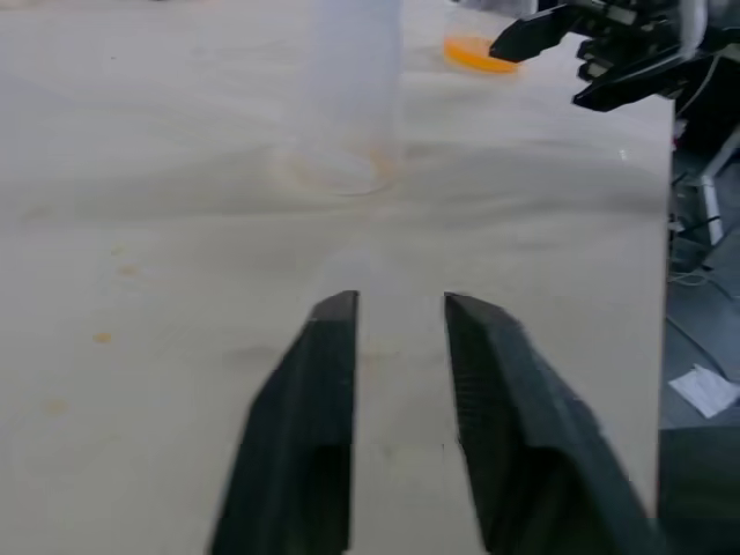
- Is pixel (265, 184) at a shallower depth than pixel (665, 169)?
- yes
- Give the depth of pixel (464, 206) relative to the camera. (in centimetres) Tell me briefly.
- Roughly 28.8 cm from the viewpoint.
- distance from camera to pixel (507, 194) in centimetres? Tell me briefly.
- Close to 30.4 cm.
